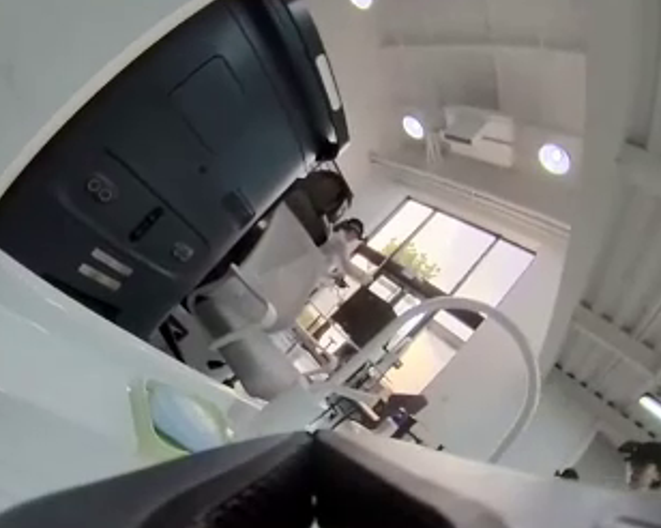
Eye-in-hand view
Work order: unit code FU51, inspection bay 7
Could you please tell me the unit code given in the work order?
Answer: The unit code is FU51.
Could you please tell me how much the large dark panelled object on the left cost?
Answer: I'm sorry, but its price can't be told from the photo.
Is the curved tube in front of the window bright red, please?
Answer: No, the curved tube is whitish.
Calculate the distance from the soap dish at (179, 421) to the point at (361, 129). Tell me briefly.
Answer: About 7.54 m.
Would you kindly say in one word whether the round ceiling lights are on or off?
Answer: On
